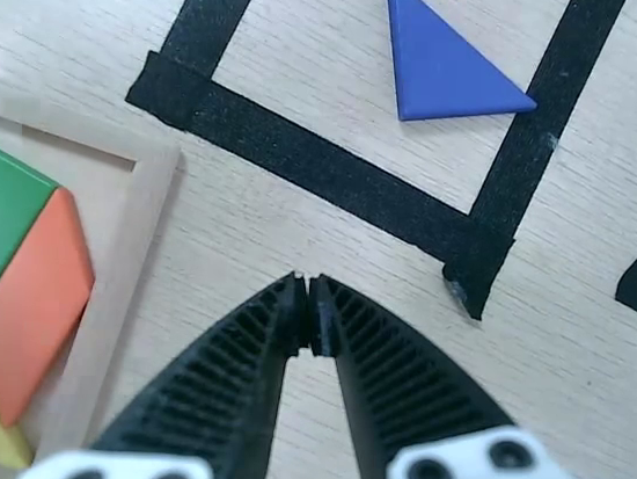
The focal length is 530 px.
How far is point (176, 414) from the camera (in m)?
0.088
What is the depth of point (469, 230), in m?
0.186
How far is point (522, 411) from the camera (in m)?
0.187
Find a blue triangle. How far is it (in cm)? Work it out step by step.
Location: (444, 77)
Edge pixels: (399, 113), (464, 39)
Size in the image = √((464 − 399)² + (113 − 39)²) = 98 px
Physical size ≈ 3.3 cm
Depth = focal length × physical size / size in the image = 530 × 3.3 / 98 = 17.8 cm
